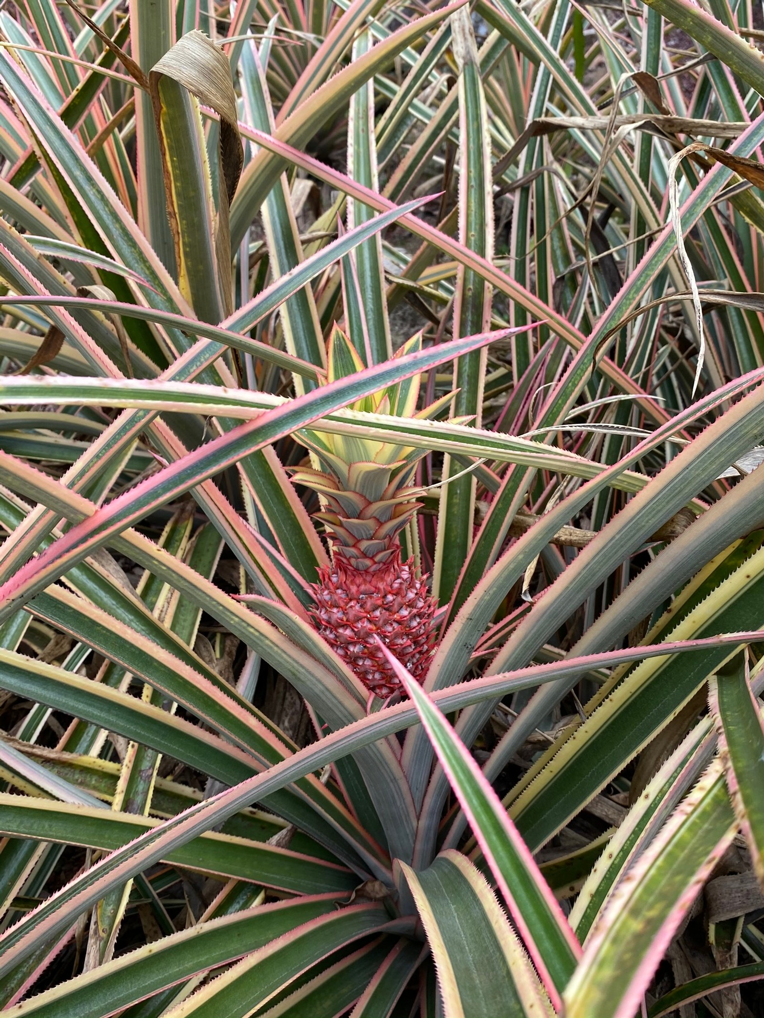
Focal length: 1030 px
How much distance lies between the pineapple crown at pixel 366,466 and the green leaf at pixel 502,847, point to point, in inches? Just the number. 10.9
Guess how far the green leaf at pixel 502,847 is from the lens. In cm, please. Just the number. 55.5
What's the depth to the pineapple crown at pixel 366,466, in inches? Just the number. 28.1
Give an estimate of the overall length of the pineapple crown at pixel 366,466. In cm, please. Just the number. 17.6
